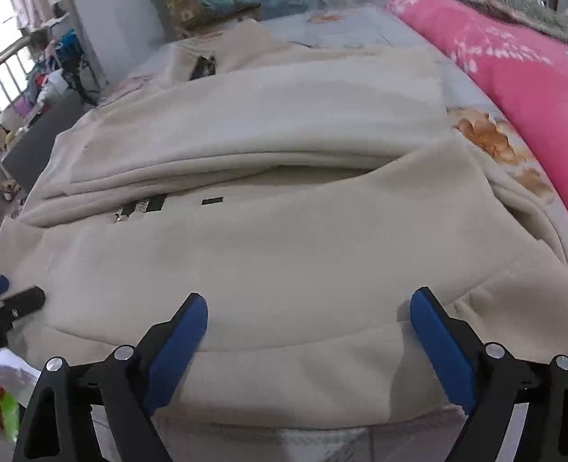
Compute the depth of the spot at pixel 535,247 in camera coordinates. 85 millimetres
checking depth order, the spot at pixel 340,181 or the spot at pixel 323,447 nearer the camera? the spot at pixel 323,447
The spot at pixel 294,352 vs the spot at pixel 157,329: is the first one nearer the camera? no
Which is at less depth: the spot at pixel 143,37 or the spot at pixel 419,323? the spot at pixel 419,323
